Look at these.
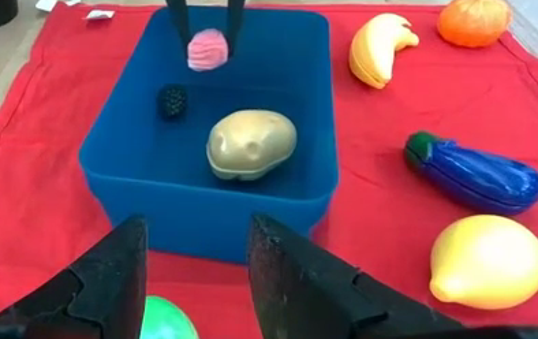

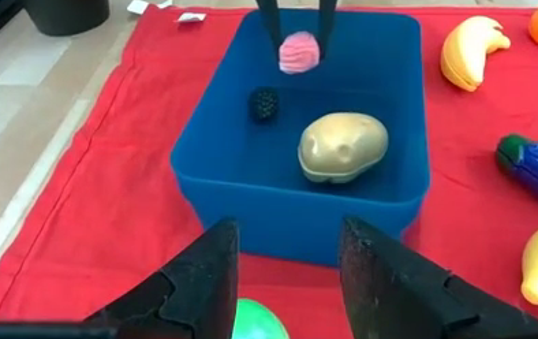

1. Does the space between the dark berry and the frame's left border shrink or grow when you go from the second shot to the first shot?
shrink
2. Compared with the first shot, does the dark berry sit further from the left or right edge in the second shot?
left
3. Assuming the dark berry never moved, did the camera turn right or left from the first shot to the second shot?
left
